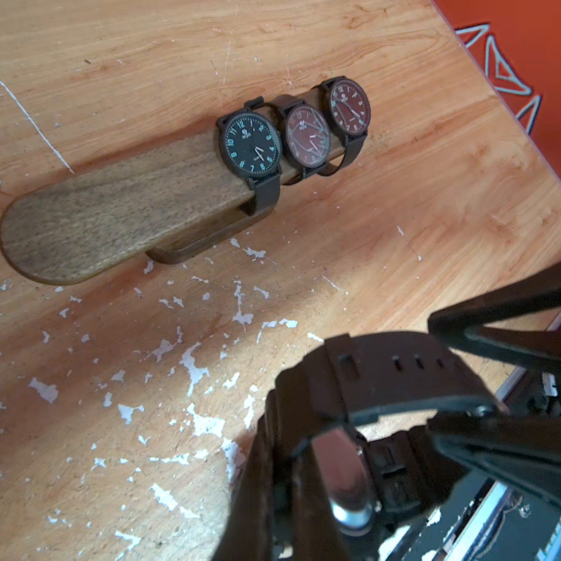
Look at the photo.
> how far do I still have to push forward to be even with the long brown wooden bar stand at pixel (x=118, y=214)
4.3in
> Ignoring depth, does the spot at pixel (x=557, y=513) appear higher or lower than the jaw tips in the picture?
lower
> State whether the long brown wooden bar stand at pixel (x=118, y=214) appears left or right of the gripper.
left
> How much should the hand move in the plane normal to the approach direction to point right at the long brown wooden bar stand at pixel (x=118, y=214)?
left: 3.6in, then up: 1.4in
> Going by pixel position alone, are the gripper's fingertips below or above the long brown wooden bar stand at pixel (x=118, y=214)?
below
